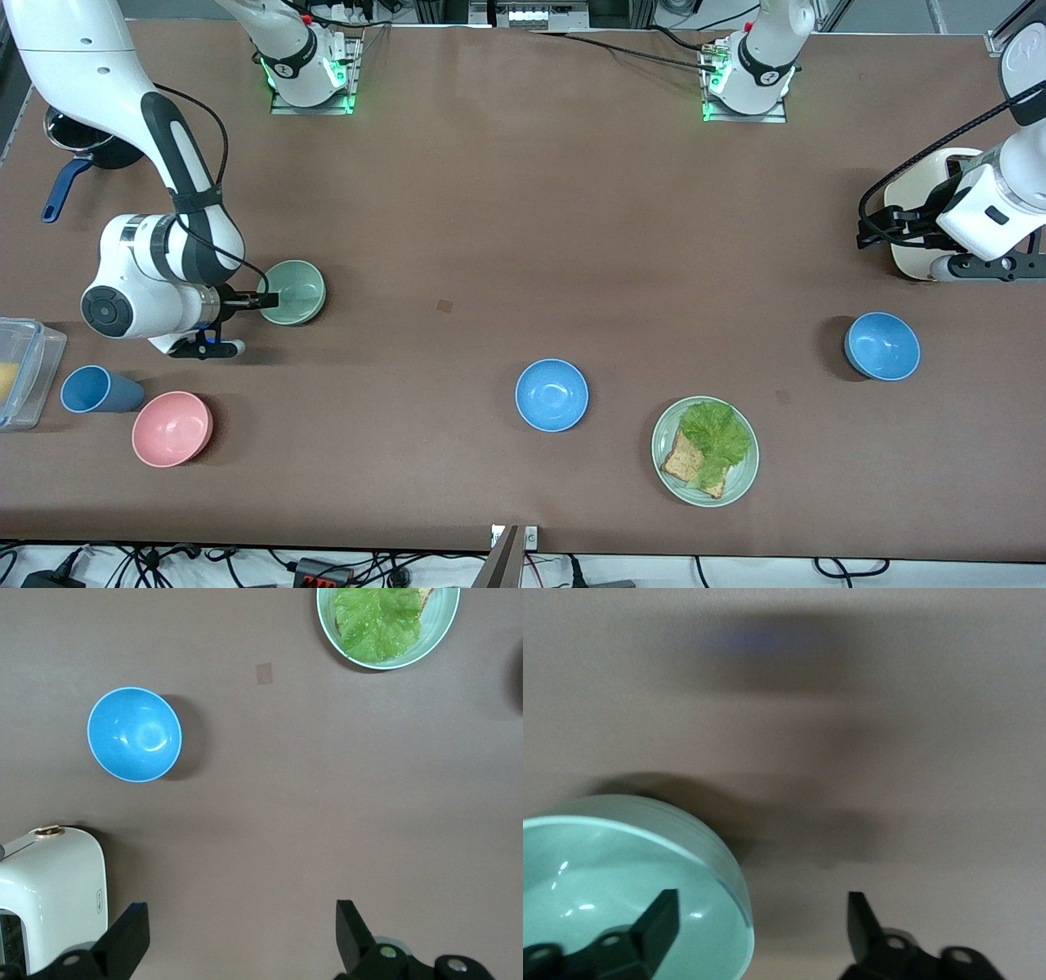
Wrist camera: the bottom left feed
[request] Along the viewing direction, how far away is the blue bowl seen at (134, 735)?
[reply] 49.3 cm
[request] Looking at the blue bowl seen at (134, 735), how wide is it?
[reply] 13.6 cm
